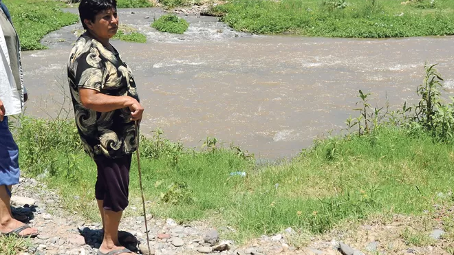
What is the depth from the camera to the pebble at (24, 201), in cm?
410.5
